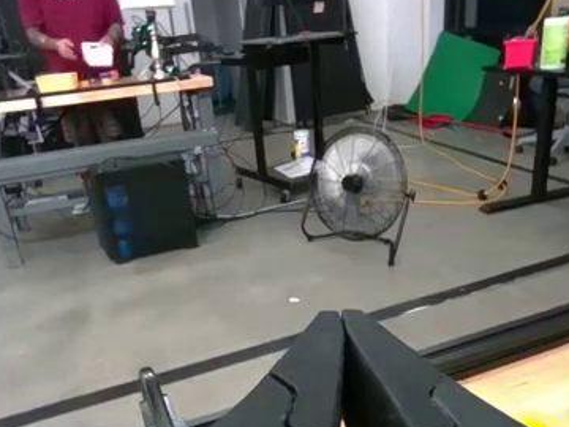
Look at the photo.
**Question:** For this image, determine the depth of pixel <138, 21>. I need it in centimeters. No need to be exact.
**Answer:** 285

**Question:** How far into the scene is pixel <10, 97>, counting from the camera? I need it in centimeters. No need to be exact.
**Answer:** 233

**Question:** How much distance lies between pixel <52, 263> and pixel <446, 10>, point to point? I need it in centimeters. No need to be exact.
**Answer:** 389

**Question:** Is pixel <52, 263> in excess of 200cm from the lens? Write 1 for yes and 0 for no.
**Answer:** 1

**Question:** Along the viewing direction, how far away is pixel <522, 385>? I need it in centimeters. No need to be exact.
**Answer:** 33

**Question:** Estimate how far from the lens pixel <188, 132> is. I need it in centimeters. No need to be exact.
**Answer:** 280

